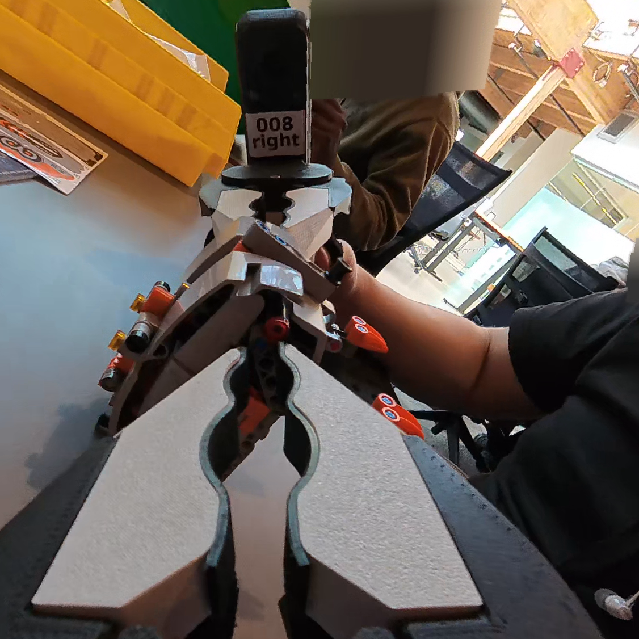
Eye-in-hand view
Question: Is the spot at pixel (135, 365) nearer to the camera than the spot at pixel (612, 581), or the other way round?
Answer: The spot at pixel (135, 365)

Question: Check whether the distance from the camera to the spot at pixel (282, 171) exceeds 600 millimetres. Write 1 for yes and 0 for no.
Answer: 0

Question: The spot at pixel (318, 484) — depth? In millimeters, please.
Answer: Approximately 81 millimetres

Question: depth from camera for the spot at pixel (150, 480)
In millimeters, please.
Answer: Approximately 78 millimetres

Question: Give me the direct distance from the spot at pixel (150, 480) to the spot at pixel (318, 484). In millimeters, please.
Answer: Approximately 31 millimetres

